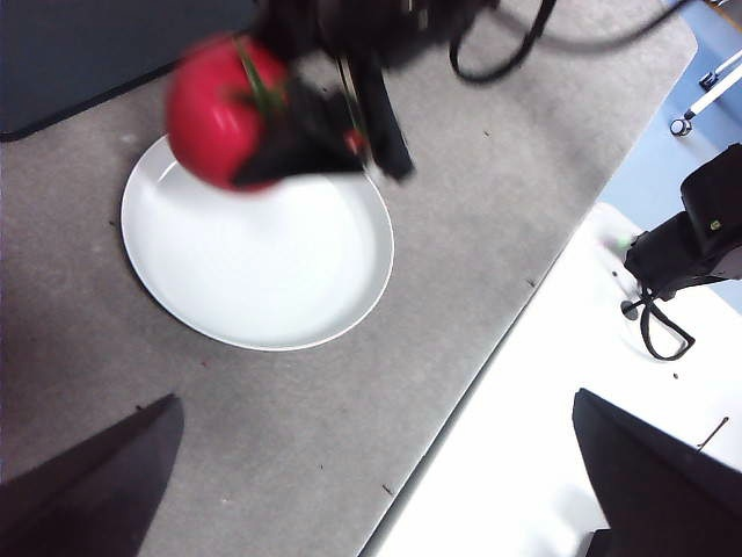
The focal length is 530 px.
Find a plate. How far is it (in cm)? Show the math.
Pixel: (257, 260)
Edge pixels: (121, 227), (390, 276)
Size in the image = √((390 - 121)² + (276 - 227)²) = 273 px
Real size ≈ 18.2 cm
Distance = focal length · real size / size in the image = 530 · 18.2 / 273 = 35.3 cm
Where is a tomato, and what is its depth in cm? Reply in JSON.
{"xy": [215, 110], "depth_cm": 25.9}
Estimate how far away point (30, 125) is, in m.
0.345
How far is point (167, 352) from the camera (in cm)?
32.5
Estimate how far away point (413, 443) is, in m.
0.361
